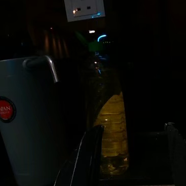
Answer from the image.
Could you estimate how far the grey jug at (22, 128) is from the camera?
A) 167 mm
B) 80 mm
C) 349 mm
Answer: C) 349 mm
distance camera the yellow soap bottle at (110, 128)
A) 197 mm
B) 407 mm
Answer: B) 407 mm
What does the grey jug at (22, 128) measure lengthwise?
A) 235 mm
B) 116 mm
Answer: A) 235 mm
